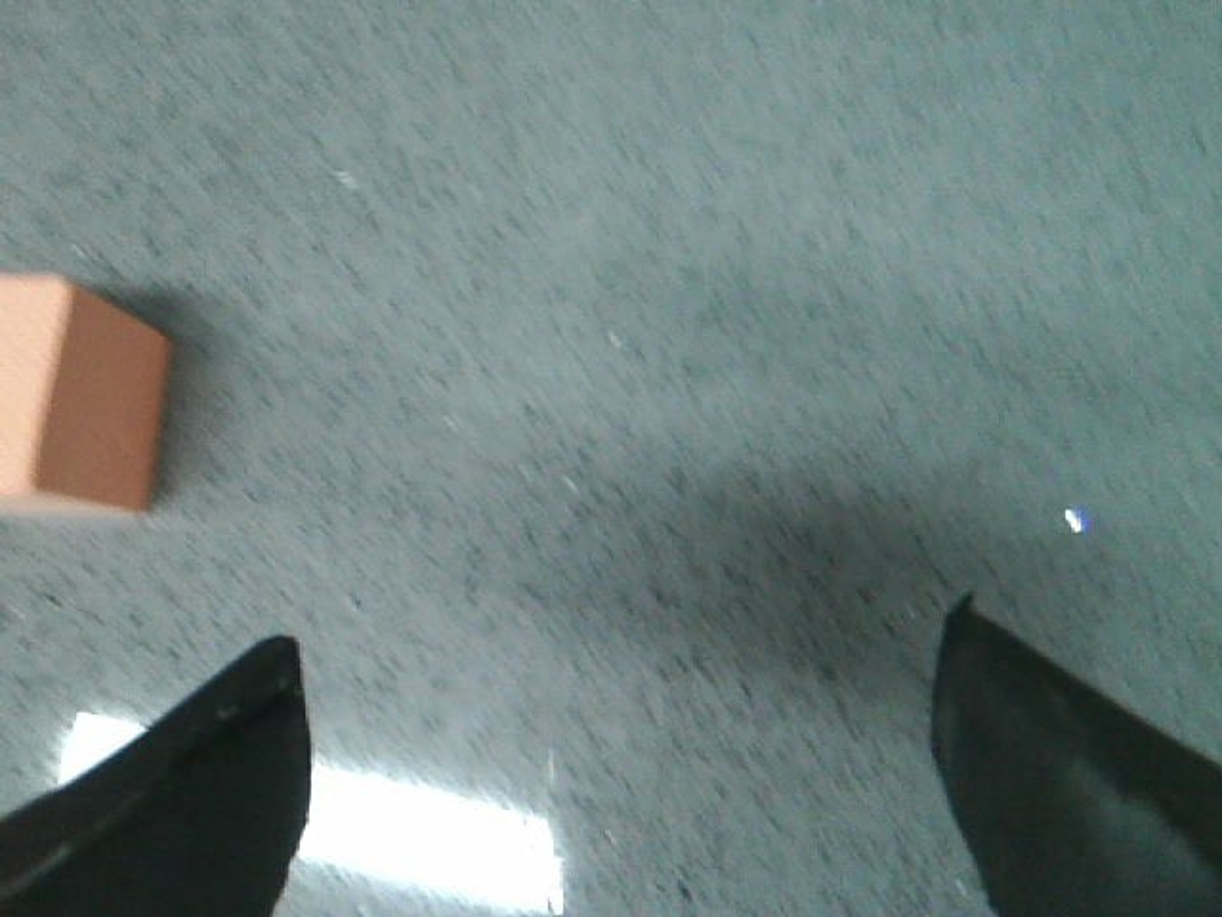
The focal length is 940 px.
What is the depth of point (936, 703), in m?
0.115
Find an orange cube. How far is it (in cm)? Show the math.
Position in the image: (83, 363)
Edges: (84, 289), (84, 509)
Size in the image = 509 - 289 = 220 px
True size ≈ 6.2 cm
Depth = focal length · true size / size in the image = 940 · 6.2 / 220 = 26.5 cm
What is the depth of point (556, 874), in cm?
28.7
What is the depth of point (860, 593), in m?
0.305
